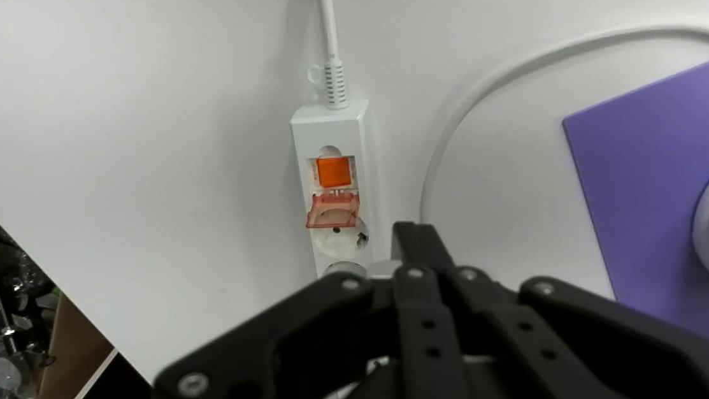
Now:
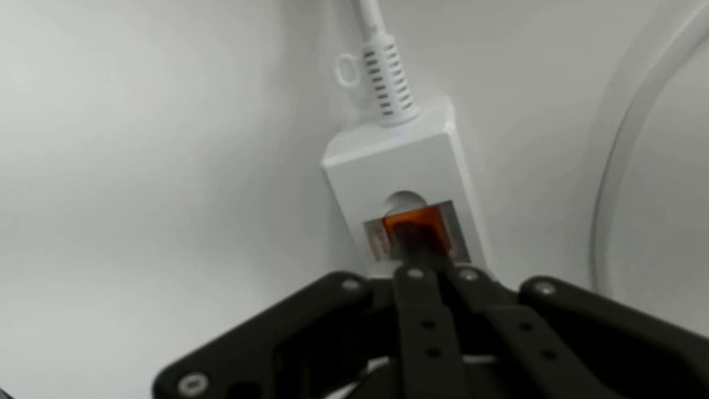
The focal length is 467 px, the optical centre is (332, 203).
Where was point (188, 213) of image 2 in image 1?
[197, 138]
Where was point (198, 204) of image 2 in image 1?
[205, 134]
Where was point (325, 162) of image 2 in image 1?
[292, 120]
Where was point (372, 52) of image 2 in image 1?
[329, 68]
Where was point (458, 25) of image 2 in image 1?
[378, 62]
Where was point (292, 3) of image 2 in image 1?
[289, 27]
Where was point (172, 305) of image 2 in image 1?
[171, 198]
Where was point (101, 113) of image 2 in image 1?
[156, 63]
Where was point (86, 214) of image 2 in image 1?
[127, 126]
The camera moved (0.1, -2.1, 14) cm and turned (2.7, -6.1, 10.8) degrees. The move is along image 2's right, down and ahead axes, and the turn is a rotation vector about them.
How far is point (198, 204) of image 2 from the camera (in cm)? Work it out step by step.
Same point in image 1: (205, 134)
Lens distortion: small
With the camera's turn undone = (205, 134) rotated by (-2.7, 6.1, -10.8) degrees = (249, 177)
Parallax in x = 249 - 198 = 51 px
Pixels from centre = 249 - 332 = -83 px
Depth = (focal length × move right - pixels from centre × move ahead) / parallax = (467 × 0.1 - (-83) × 14) / 51 = (46.7 - (-1162)) / 51 = 1208.7 / 51 = 23.7 cm
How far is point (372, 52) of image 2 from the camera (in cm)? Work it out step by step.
Same point in image 1: (329, 68)
Lens distortion: small
With the camera's turn undone = (329, 68) rotated by (-2.7, 6.1, -10.8) degrees = (355, 89)
Parallax in y = 89 - 52 = 37 px
Pixels from centre = 89 - 203 = -114 px
Depth = (focal length × move down - pixels from centre × move ahead) / parallax = (467 × (-2.1) - (-114) × 14) / 37 = (-980.7 - (-1596)) / 37 = 615.3 / 37 = 16.6 cm
